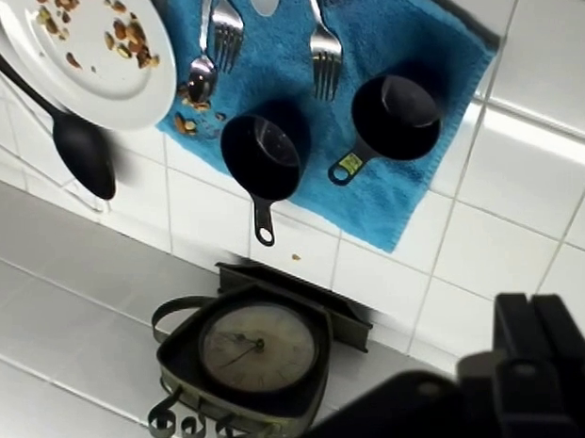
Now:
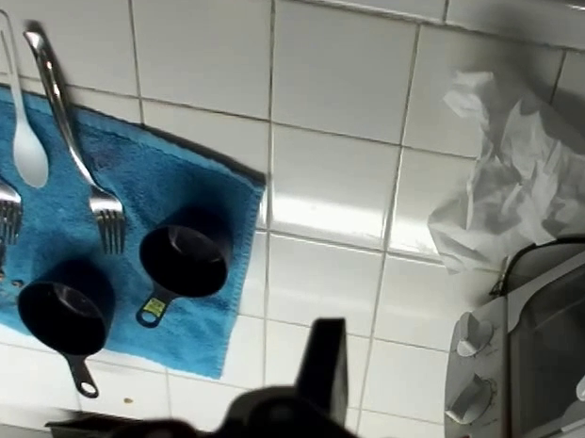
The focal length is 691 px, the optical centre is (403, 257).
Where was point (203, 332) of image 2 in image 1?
[388, 201]
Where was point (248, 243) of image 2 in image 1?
[460, 113]
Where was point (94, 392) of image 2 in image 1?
[270, 240]
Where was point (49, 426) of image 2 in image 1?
[219, 266]
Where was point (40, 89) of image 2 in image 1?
out of view
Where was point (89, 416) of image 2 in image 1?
[256, 265]
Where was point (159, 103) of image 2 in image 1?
out of view
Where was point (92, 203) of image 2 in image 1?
[313, 42]
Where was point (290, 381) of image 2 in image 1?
[460, 270]
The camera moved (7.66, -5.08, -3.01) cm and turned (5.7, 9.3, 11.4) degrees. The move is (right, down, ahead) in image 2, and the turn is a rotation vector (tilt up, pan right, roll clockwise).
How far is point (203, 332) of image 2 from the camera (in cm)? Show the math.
Match in image 1: (388, 201)
Lens distortion: small
With the camera's turn undone = (388, 201) rotated by (-5.7, -9.3, -11.4) degrees = (271, 285)
Shift in x = 271 − 203 = 68 px
Pixels from centre = 271 − 403 = -132 px
Depth = (focal length × move right − pixels from centre × move ahead) / shift = (691 × 7.66 − (-132) × (-3.01)) / 68 = (5293.06 − 397.32) / 68 = 4895.74 / 68 = 72.0 cm
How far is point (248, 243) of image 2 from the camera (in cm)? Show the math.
Match in image 1: (460, 113)
Lens distortion: small
With the camera's turn undone = (460, 113) rotated by (-5.7, -9.3, -11.4) degrees = (326, 186)
Shift in x = 326 − 248 = 78 px
Pixels from centre = 326 − 403 = -77 px
Depth = (focal length × move right − pixels from centre × move ahead) / shift = (691 × 7.66 − (-77) × (-3.01)) / 78 = (5293.06 − 231.77) / 78 = 5061.29 / 78 = 64.9 cm
